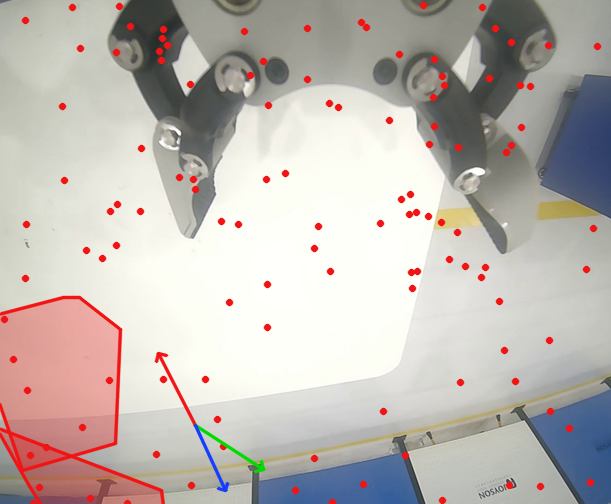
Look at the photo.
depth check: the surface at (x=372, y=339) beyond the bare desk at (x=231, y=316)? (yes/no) yes
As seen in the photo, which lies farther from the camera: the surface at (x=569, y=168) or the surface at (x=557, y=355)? the surface at (x=557, y=355)
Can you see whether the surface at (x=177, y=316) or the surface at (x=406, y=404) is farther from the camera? the surface at (x=406, y=404)
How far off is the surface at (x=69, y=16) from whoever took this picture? 0.183 meters
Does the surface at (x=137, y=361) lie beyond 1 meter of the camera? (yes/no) no
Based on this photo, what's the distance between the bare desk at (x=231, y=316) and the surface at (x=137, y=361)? 0.184 meters
